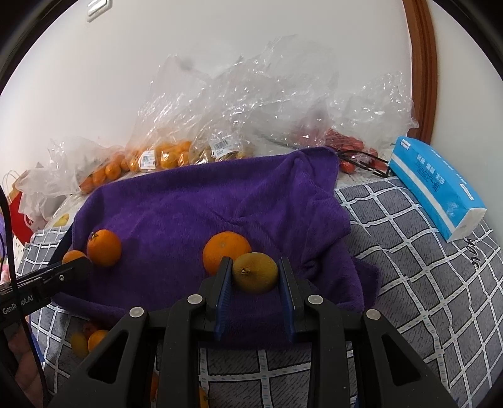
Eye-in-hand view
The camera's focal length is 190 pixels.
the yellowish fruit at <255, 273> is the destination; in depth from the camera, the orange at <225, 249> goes closer
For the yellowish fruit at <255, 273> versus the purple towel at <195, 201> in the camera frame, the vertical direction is down.
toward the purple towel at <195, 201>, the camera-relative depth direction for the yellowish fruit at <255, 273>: farther
